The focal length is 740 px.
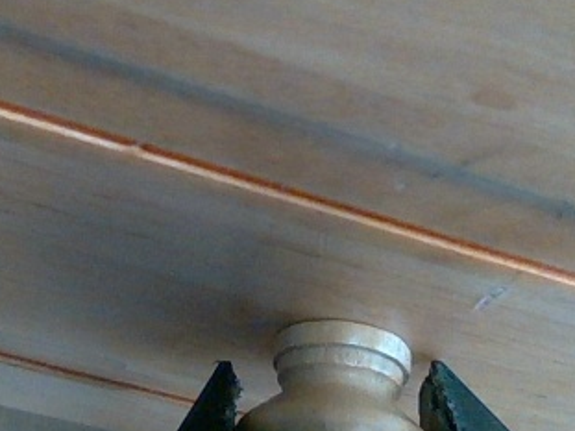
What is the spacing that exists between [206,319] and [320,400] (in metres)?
0.019

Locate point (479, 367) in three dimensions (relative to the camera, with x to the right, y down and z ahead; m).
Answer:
(0.025, 0.020, 0.097)

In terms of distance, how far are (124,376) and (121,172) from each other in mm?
60

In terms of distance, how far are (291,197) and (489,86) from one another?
0.021 metres

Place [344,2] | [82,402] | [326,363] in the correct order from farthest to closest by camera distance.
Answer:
1. [82,402]
2. [326,363]
3. [344,2]

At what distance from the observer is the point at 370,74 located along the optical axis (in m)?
0.061

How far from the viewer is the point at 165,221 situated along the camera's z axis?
74 mm

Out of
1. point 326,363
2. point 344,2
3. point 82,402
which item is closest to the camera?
point 344,2

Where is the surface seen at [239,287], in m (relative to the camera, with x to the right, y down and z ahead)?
(-0.006, 0.008, 0.085)

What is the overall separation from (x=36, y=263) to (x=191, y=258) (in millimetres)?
19

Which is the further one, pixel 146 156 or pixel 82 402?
pixel 82 402

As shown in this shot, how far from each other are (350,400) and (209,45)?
1.69 inches

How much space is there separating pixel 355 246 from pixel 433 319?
0.69 inches

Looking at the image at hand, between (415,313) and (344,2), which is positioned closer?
(344,2)

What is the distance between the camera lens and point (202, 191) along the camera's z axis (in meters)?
0.070

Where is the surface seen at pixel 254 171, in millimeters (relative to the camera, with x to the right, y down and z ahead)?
(-3, -4, 68)

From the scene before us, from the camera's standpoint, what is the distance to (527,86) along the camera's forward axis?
0.062 metres

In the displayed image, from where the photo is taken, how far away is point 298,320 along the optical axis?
9.0 cm

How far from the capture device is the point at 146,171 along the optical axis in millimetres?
68

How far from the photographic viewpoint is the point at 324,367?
86 millimetres

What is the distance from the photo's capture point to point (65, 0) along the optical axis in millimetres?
62

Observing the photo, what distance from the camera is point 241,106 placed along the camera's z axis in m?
0.062

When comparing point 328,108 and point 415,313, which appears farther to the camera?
point 415,313
